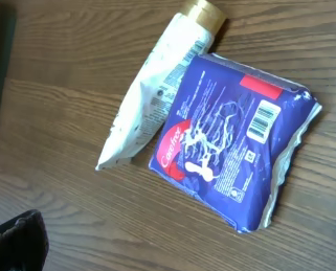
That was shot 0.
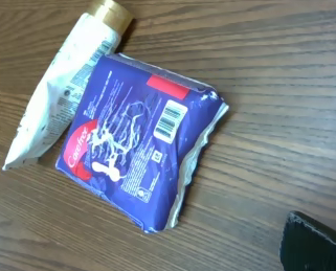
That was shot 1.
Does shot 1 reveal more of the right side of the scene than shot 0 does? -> Yes
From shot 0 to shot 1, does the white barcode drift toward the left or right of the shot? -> Left
